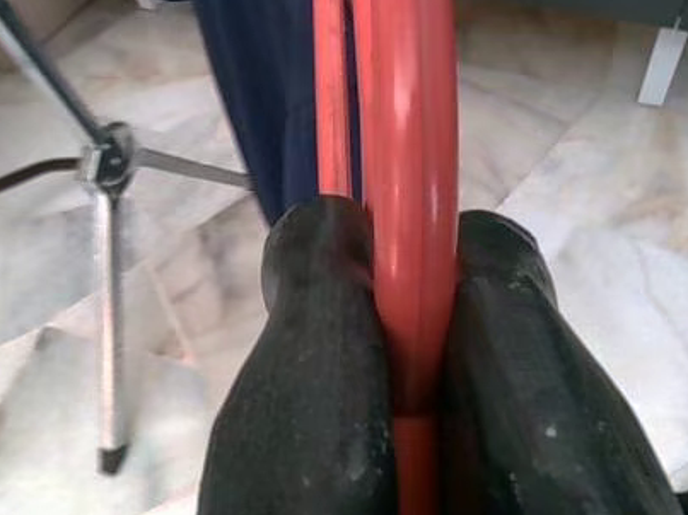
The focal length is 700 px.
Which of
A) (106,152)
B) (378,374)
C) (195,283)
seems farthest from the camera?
(195,283)

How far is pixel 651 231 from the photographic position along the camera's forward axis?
975mm

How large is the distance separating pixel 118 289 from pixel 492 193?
0.56 metres

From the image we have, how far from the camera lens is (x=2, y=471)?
0.87 metres

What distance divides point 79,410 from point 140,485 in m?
0.14

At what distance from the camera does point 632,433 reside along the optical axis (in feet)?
0.20

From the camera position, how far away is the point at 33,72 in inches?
25.16

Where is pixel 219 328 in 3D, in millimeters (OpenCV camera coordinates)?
(-170, 97, 959)

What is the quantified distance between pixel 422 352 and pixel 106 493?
870 mm

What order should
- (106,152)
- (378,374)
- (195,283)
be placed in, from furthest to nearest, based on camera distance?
(195,283) → (106,152) → (378,374)

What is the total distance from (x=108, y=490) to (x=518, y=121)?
808mm

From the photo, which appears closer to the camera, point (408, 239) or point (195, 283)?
point (408, 239)

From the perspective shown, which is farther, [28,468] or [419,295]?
[28,468]

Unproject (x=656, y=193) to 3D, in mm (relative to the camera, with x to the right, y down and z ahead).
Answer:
(461, -94, 1011)

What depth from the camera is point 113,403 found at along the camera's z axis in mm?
835

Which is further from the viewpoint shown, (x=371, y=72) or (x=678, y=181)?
(x=678, y=181)

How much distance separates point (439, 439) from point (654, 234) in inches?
39.25

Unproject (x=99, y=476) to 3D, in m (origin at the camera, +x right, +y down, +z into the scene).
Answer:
(-0.295, 0.265, 0.855)

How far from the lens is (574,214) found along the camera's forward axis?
1007mm

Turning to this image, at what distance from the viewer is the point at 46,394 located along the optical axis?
3.035 feet

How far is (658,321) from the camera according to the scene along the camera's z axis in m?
0.90

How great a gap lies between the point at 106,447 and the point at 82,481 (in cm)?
5.2

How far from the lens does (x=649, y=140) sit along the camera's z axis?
1.07m
